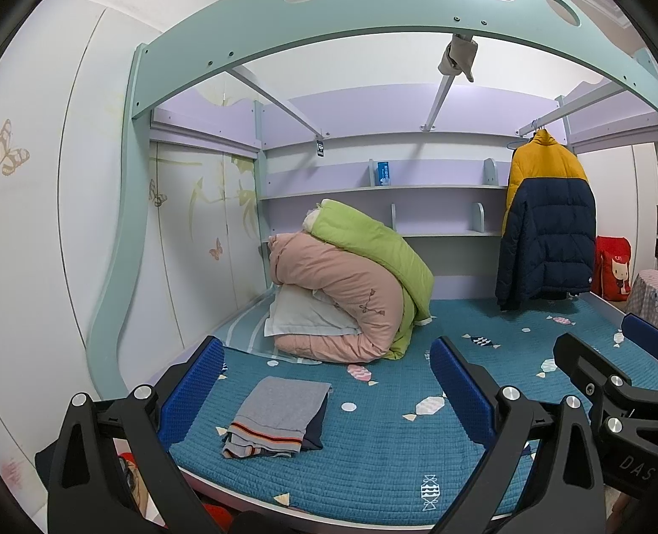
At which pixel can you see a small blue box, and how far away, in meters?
[383, 174], 1.199 meters

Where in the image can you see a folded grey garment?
[280,410]

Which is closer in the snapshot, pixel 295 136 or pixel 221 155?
pixel 221 155

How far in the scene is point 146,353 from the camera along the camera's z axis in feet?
2.184

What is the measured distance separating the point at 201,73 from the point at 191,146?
0.479 meters

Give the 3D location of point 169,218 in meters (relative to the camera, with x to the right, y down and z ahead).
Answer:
(-0.576, -0.176, 0.794)

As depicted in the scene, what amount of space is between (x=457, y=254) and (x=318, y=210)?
793 mm

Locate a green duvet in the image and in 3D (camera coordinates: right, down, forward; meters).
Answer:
(369, 242), at (0.151, -0.091, 0.960)

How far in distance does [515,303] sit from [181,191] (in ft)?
4.950

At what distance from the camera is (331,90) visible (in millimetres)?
1213

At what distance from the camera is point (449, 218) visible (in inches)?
47.19

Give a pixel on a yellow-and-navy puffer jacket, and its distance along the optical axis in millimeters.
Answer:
(546, 229), 817 millimeters

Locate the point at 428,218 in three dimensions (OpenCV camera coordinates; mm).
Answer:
(505, -247, 1228)

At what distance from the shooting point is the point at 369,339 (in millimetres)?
844

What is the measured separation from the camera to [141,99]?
0.490 metres

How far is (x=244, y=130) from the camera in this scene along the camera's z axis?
118.1 cm

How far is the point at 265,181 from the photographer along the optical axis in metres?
1.424

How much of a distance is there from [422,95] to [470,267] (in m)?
0.965

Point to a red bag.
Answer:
[613,268]

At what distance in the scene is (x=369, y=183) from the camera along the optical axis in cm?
128.6

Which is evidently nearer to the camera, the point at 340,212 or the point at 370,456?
the point at 370,456

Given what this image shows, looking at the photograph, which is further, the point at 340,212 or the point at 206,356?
the point at 340,212

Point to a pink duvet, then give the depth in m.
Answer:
[339,297], 0.889 m
